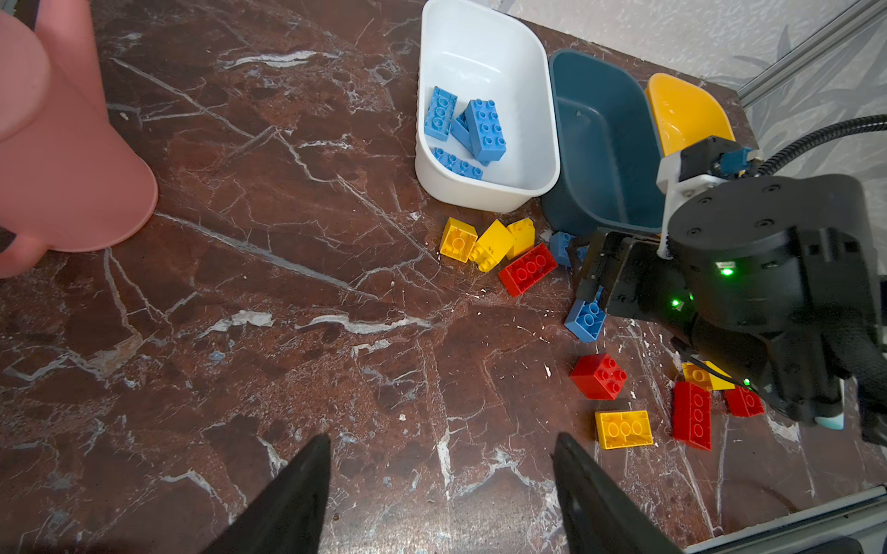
To swap the places of the blue brick at 482,118 and the yellow block at 623,428, which way in the image must the yellow block at 623,428 move, left or right?

Left

In the camera's image, would moving the yellow block at 623,428 straight to the left head it toward the blue brick at 482,118?

Yes

If the photo were read like a map with north at the top, which of the blue brick at 482,118 or the small yellow brick at 522,227 would be further south?

The small yellow brick

